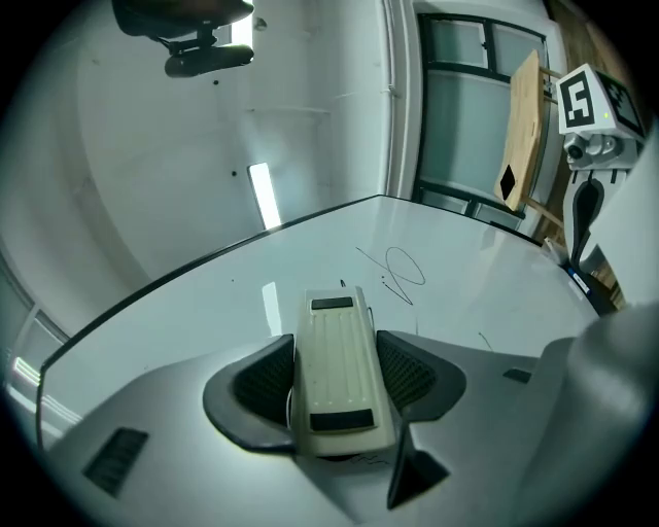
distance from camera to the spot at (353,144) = 179 cm
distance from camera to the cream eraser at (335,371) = 7 cm
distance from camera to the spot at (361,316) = 10 cm
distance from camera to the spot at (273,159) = 177 cm
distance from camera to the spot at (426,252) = 26 cm
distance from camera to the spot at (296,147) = 189 cm
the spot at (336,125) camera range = 178 cm
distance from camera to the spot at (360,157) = 183 cm
